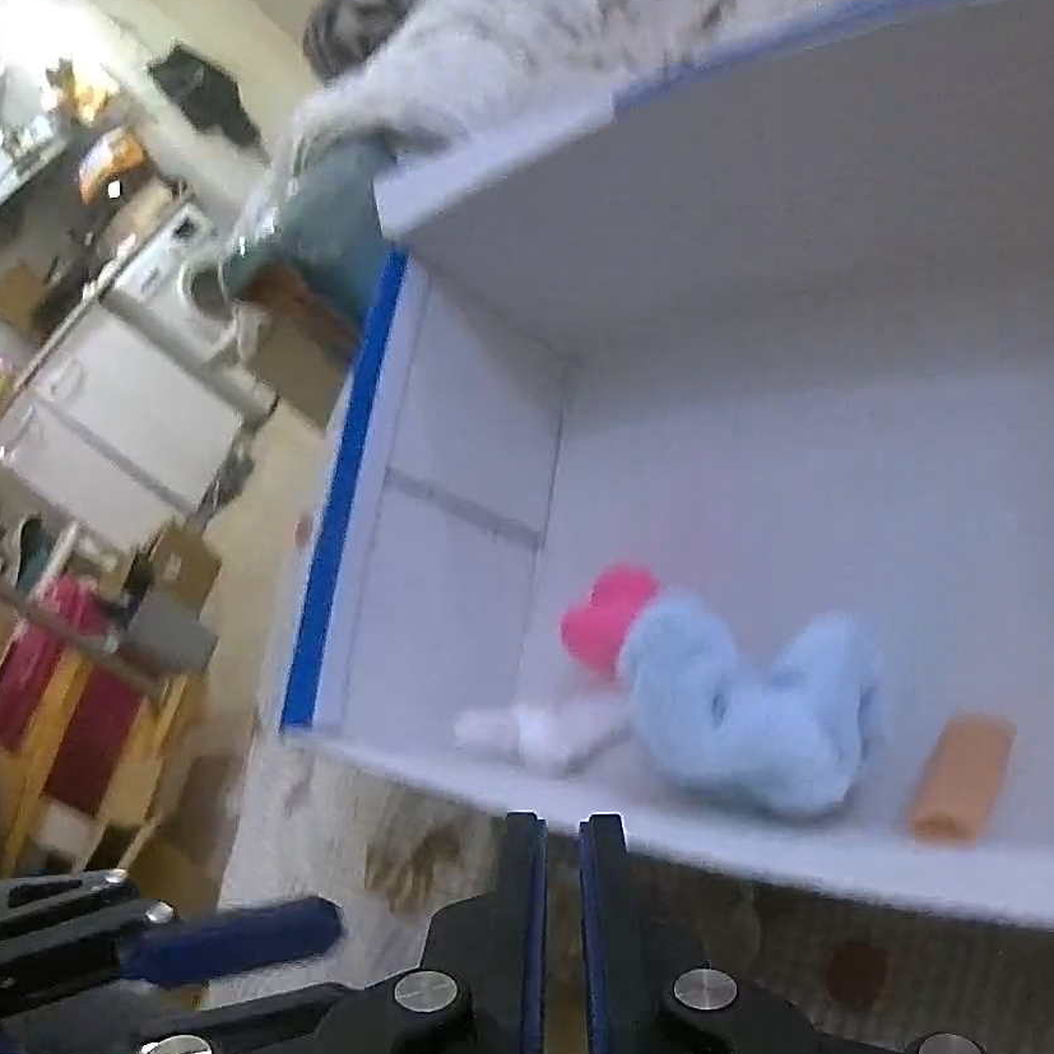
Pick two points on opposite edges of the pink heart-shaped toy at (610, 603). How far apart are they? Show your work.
True span ≈ 4.5 cm
Opposite edges: (580, 663), (631, 564)
Span in the image = √((631 − 580)² + (663 − 564)²) = 111 px
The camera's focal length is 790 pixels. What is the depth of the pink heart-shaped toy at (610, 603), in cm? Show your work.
Depth = focal length × true span / span in the image = 790 × 4.5 / 111 = 32.0 cm
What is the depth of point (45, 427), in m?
2.112
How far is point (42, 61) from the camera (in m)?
1.914
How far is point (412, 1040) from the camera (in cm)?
6.7
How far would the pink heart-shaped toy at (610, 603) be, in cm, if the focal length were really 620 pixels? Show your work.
Depth = focal length × true span / span in the image = 620 × 4.5 / 111 = 25.1 cm
